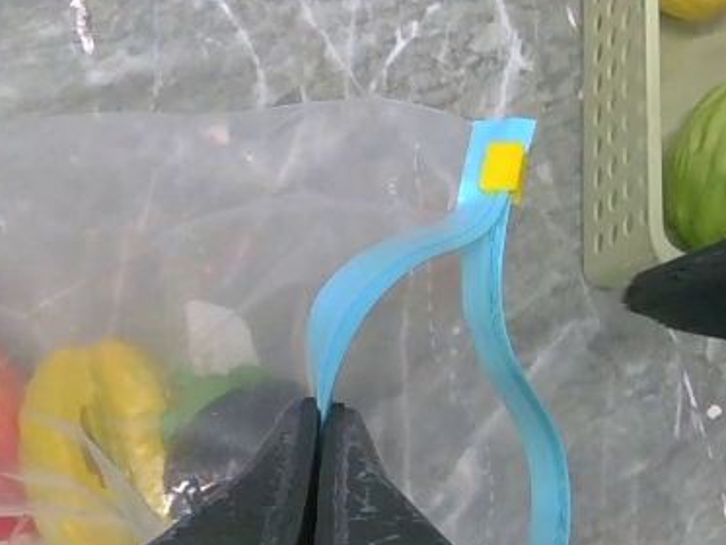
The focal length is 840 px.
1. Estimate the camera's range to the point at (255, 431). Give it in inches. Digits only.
10.5
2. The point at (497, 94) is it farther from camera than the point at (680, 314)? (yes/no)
yes
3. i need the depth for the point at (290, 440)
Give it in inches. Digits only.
4.7
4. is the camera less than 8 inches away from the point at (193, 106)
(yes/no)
no
